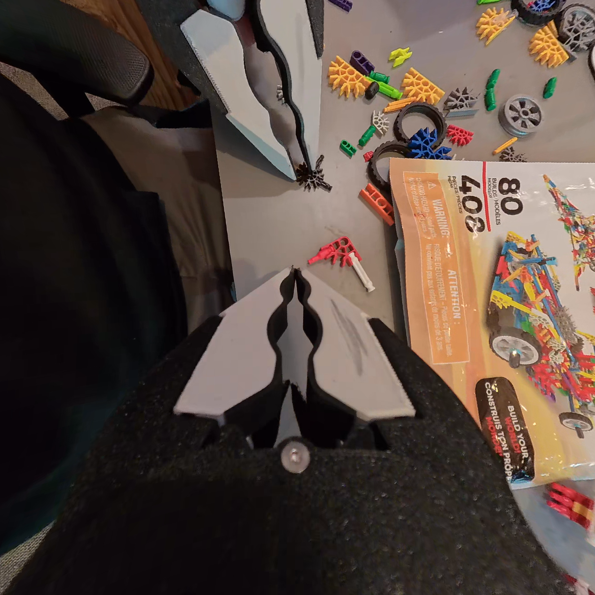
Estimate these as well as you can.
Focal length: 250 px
In this image, is the red connector at x=341, y=251 over 0.4m away from the camera?
Answer:
No
From the camera's viewpoint, is the spot at x=371, y=443 closer in than the spot at x=426, y=62?
Answer:
Yes
camera to the spot at x=558, y=587 distance pls
Answer in meters.
Answer:
Roughly 0.040m.
the depth at the spot at x=179, y=399 (meters)?
Answer:
It's 0.066m away.
Please tell me the depth of the spot at x=444, y=242 as seen from the camera. Answer in meters.
Answer:
It's roughly 0.184m from the lens.
